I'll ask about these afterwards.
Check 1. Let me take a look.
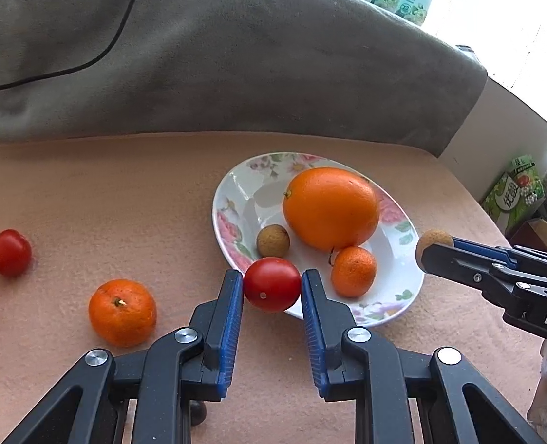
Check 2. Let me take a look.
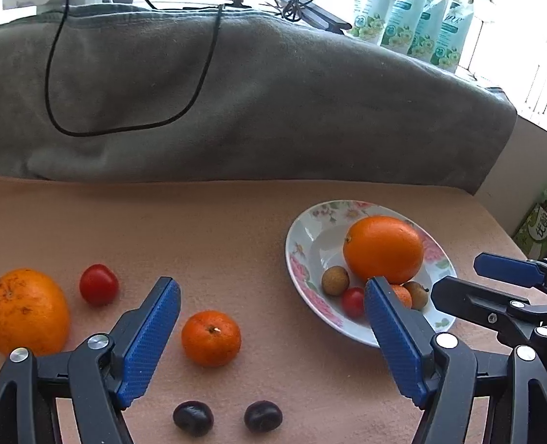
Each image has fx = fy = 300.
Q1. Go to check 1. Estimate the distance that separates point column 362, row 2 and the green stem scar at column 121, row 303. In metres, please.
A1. 0.335 meters

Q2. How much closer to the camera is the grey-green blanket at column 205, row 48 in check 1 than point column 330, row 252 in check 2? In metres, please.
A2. 0.072 meters

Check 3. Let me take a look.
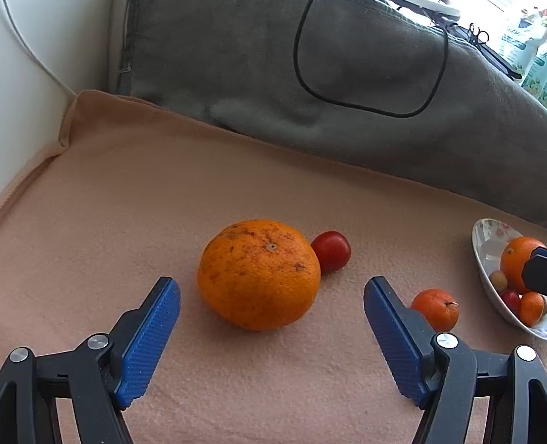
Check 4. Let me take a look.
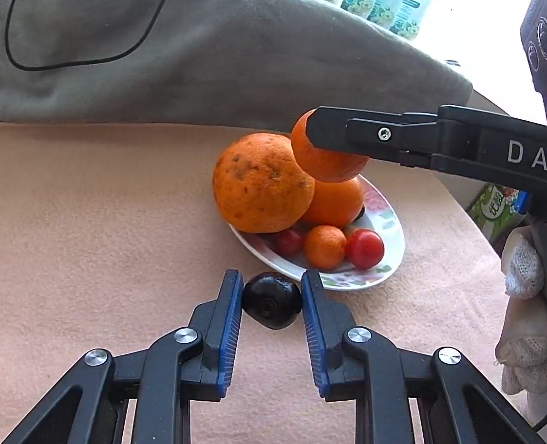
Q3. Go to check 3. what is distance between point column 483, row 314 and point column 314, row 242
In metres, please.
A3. 0.193 meters

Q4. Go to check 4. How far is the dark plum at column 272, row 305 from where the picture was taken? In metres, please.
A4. 0.113 meters

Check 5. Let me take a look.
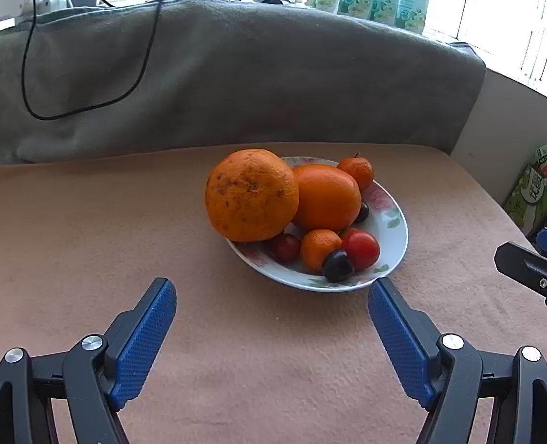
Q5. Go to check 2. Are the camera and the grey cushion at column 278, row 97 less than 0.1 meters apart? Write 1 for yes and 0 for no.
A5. 0

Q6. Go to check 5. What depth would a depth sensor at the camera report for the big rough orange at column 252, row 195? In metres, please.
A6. 0.209 meters

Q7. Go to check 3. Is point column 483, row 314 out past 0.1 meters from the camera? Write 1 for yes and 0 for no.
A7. 1

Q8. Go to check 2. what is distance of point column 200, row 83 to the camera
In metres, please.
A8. 0.237 meters

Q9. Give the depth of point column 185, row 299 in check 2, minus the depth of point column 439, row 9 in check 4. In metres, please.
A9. -0.745 meters

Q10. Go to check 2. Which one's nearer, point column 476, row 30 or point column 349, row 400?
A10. point column 349, row 400

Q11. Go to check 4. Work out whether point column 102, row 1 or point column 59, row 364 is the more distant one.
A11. point column 102, row 1

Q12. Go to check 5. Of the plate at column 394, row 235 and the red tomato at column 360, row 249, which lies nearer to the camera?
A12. the red tomato

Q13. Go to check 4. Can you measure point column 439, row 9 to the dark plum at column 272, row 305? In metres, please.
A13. 1.545 meters

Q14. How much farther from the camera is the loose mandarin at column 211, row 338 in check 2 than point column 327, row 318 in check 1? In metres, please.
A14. 0.091 meters

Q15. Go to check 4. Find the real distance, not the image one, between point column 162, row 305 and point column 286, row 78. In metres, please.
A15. 0.264 meters

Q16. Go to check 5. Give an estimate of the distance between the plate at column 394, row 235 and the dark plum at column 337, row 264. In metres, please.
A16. 0.085 meters

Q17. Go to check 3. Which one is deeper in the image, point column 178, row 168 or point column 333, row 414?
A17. point column 178, row 168

